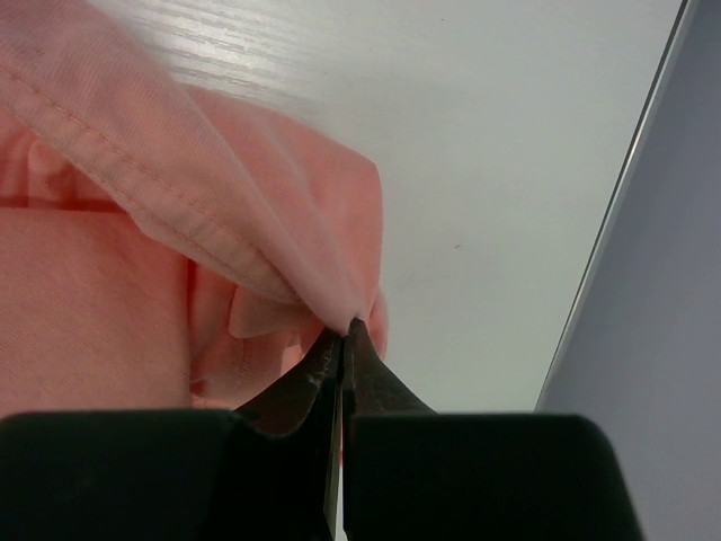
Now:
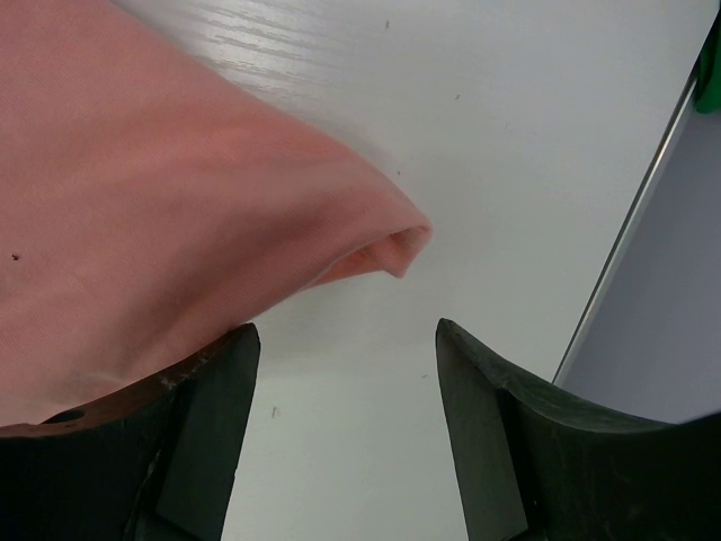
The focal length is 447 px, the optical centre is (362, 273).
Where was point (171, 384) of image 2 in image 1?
on the gripper
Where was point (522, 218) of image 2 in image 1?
[556, 56]
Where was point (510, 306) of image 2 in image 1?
[544, 168]
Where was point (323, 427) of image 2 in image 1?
hidden
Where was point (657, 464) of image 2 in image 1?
on the gripper
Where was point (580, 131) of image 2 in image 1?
out of view
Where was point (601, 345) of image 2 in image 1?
[628, 238]
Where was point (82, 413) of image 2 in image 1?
on the gripper
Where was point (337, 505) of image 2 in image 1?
hidden
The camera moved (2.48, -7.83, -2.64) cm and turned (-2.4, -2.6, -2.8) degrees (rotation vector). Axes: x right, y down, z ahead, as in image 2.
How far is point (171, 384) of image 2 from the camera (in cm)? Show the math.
Same point in image 1: it moves with the camera, so can't triangulate
Depth by eye ≈ 9.2 cm
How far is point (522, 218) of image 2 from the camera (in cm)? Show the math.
Same point in image 1: (556, 56)
Lens distortion: small
Without the rotation = (556, 56) rotated by (2.4, 2.6, 2.8) degrees = (597, 38)
Shift in y = 38 − 218 = -180 px
Pixels from centre = 38 − 273 = -235 px
Depth = (focal length × move down − pixels from centre × move ahead) / shift = (447 × (-7.83) − (-235) × (-2.64)) / (-180) = (-3500.01 − 620.4) / (-180) = -4120.41 / (-180) = 22.9 cm
